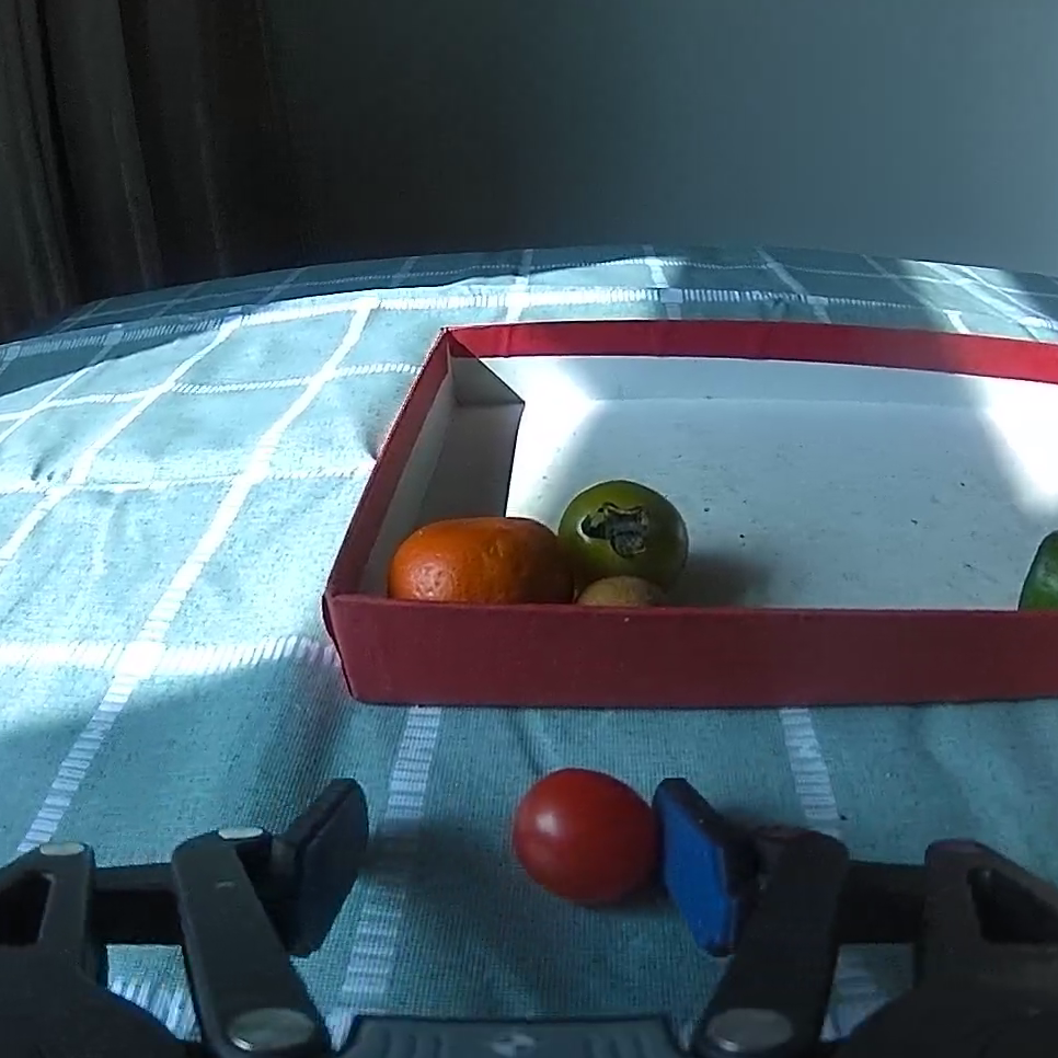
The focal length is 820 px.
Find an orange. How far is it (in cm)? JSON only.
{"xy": [478, 559], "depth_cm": 18.9}
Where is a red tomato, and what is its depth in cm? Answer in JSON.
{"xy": [585, 836], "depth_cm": 14.5}
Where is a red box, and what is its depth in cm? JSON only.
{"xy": [842, 655], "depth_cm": 17.5}
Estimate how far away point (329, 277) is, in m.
0.562
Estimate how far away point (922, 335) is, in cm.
31.3
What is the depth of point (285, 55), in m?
1.043
